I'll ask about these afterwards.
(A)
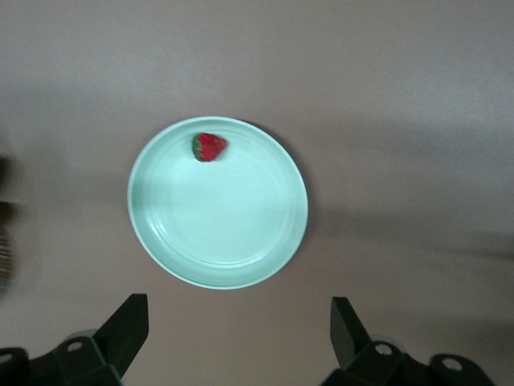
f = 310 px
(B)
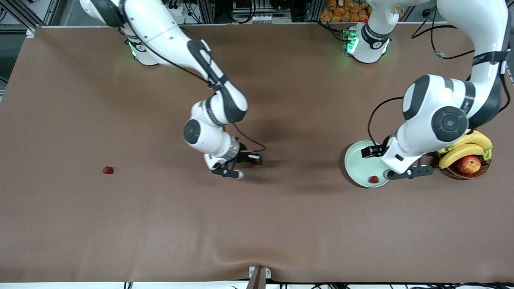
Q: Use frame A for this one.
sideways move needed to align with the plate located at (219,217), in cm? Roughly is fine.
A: left by 4
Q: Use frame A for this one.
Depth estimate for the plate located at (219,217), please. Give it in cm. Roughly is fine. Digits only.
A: 37
